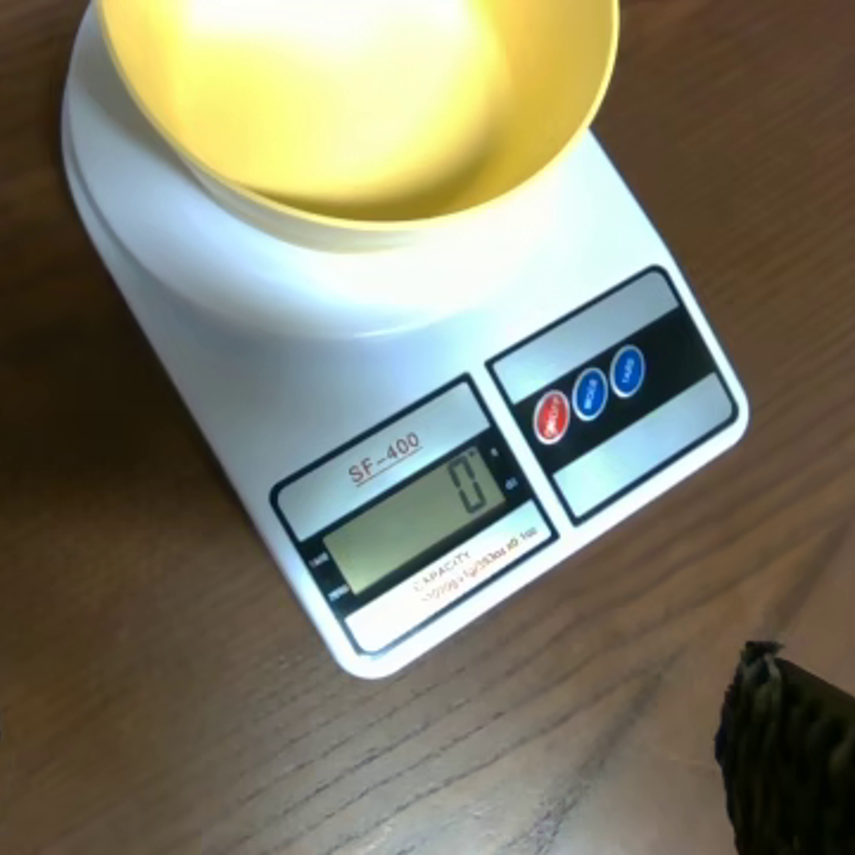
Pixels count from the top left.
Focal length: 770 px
[request] Which is the closer one to the gripper tips, the blue MODE button at (630, 357) or the white scale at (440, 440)?
[reply] the white scale
[request] I want to touch the pale yellow bowl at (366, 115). How should I move, in my own frame? Roughly is fine.
[reply] 0 cm to the right, 6 cm up, 16 cm forward
